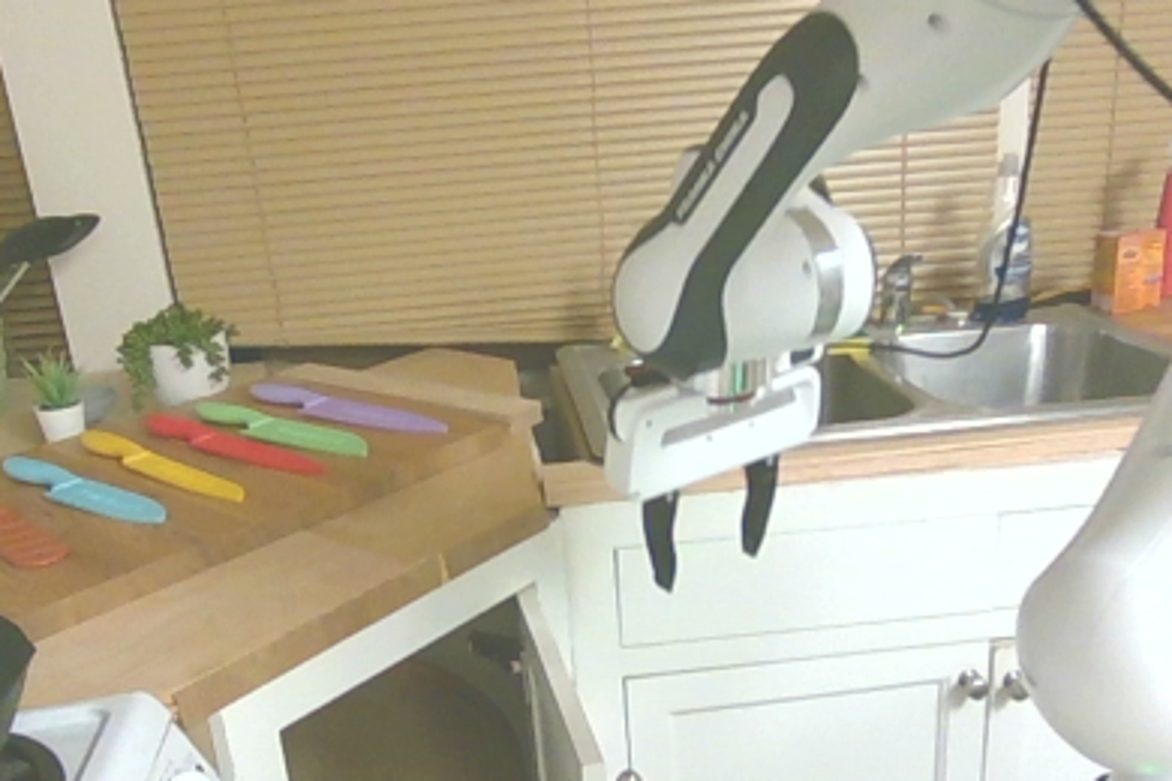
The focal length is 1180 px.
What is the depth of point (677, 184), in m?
0.850
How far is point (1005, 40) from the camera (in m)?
0.586
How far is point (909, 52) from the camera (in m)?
0.597
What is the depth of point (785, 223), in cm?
78.1
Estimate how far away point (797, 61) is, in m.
0.621
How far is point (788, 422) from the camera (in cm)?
96.7
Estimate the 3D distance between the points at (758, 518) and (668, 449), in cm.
14.2
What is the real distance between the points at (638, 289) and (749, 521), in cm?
31.7
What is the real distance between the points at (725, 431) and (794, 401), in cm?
7.6
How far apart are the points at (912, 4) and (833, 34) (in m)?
0.042
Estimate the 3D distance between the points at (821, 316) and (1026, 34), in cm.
22.7
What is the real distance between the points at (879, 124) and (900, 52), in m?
0.039
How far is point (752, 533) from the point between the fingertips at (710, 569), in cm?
4.7
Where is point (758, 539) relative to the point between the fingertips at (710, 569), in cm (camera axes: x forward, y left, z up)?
0.5, -4.2, 2.5
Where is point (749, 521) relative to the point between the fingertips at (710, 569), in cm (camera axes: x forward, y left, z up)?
0.2, -3.3, 4.1
